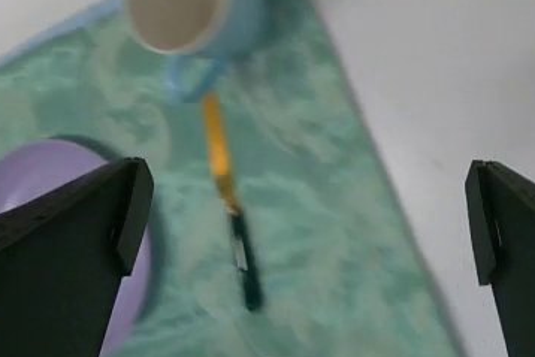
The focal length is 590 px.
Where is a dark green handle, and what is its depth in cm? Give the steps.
Pixel: (244, 253)
Endpoints: (234, 211), (256, 309)
Size in pixels = √((256 − 234)² + (309 − 211)²) = 100 px
Physical size ≈ 8.0 cm
Distance from the camera = focal length × physical size / size in pixels = 590 × 8.0 / 100 = 47.2 cm
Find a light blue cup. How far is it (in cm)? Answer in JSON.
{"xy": [193, 5], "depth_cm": 45.1}
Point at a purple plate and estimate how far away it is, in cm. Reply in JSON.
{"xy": [41, 166], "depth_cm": 53.4}
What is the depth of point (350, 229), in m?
0.45
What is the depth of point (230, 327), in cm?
47.6
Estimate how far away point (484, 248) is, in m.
0.14
